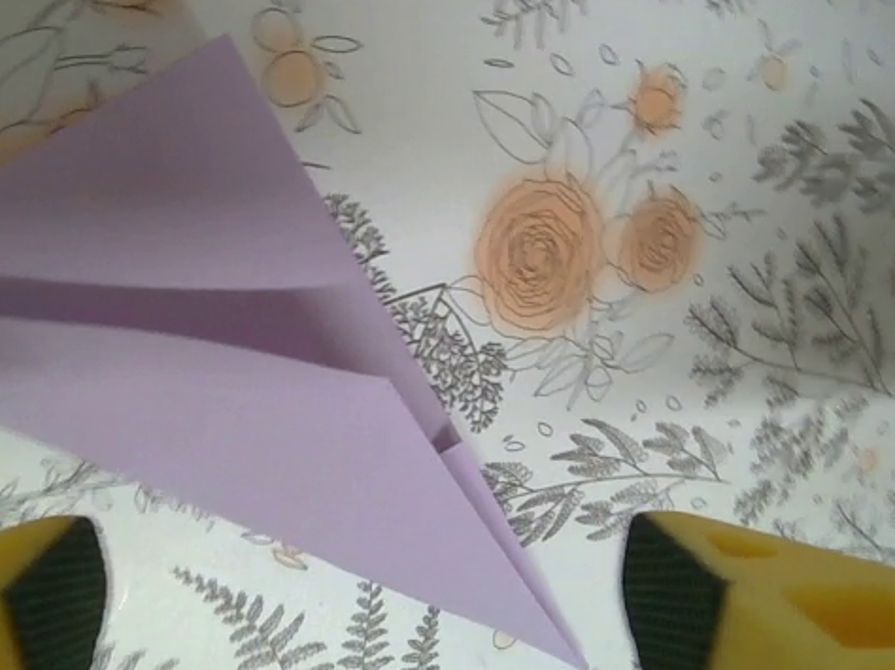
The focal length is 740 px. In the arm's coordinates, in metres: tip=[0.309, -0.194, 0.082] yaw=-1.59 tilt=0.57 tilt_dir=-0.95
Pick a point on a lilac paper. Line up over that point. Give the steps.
Lilac paper: at (146, 297)
Spot straight below the gripper: (212, 409)
Error right in the picture ≈ -0.012 m
Error up in the picture ≈ 0.025 m
Picture right, in the arm's axes = (cos(yaw), sin(yaw)) = (cos(-1.59), sin(-1.59)) = (-0.019, -1.000)
Picture up, in the arm's axes = (-sin(yaw), cos(yaw)) = (1.000, -0.019)
Move = error right * picture right + error up * picture up = -0.012 * (-0.019, -1.000) + 0.025 * (1.000, -0.019) = (0.025, 0.012) m
New position = tip + move = (0.309, -0.194) + (0.025, 0.012) = (0.334, -0.182) m
Length of the move = sqrt(0.025^2 + 0.012^2) = 0.028 m
Lined up before the move (within 0.02 m)? 0.028 >= 0.02, so no
